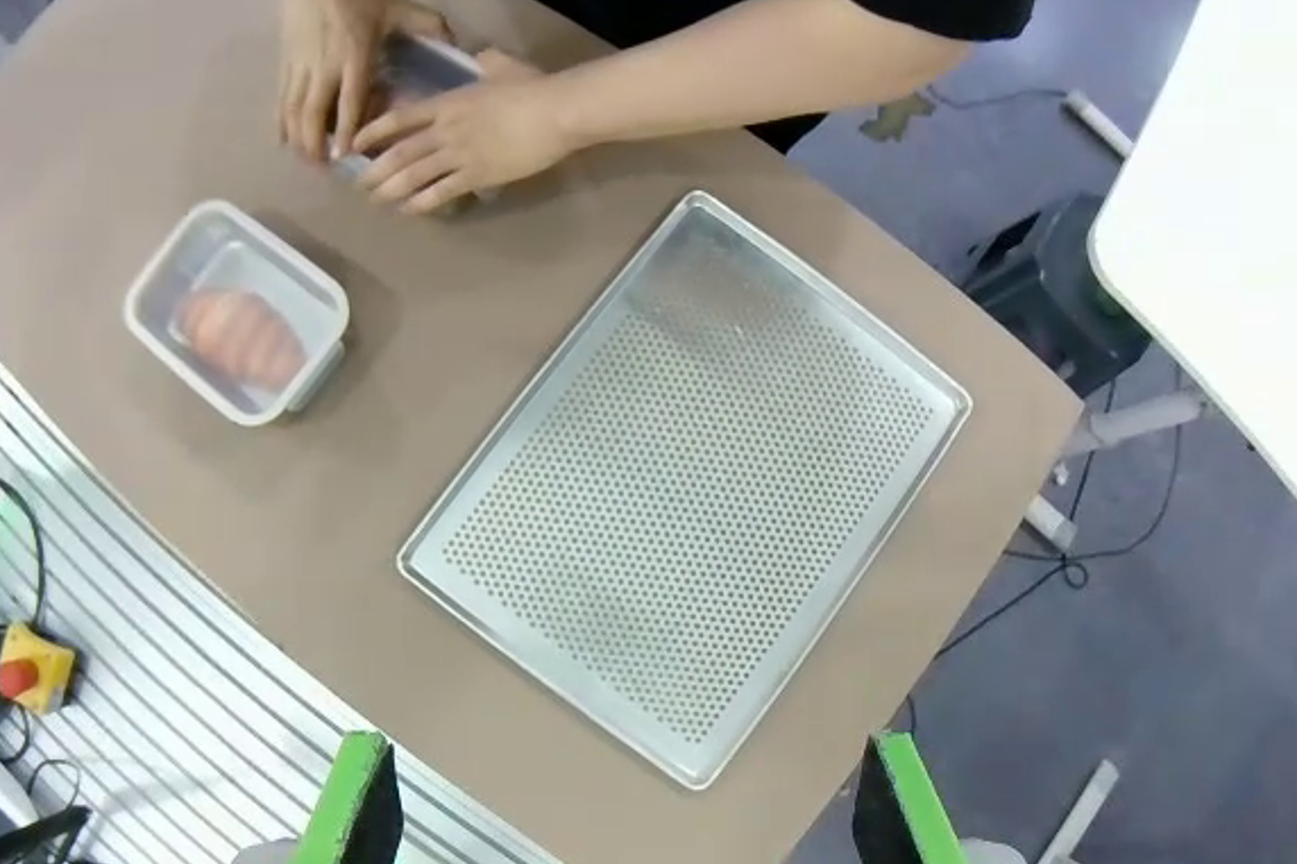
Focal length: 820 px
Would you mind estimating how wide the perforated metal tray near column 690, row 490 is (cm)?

30.8 centimetres

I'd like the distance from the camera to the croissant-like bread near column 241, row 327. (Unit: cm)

60.5 centimetres

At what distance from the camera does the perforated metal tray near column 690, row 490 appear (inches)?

25.7 inches

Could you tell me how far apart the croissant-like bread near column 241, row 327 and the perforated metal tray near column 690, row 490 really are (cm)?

39.1 centimetres

